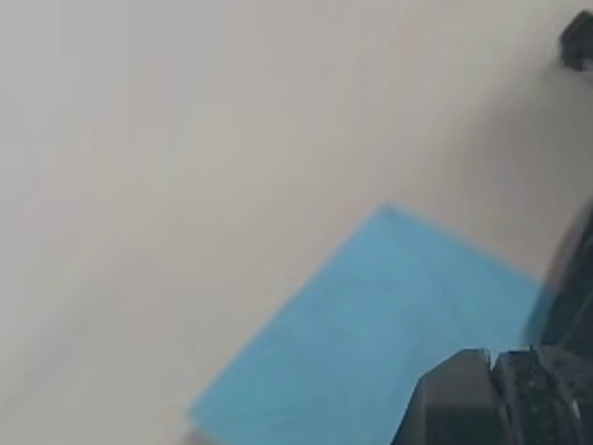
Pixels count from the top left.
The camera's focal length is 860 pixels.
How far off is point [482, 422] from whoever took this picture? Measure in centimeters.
That's 7.0 cm.
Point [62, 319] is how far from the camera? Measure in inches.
Roughly 6.9 in.
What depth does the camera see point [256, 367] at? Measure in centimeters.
Point [256, 367] sits about 16.4 cm away.
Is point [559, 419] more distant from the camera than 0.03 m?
yep
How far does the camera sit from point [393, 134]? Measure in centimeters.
20.6 cm from the camera.
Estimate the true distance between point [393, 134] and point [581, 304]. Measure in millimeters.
My estimate is 69 mm.
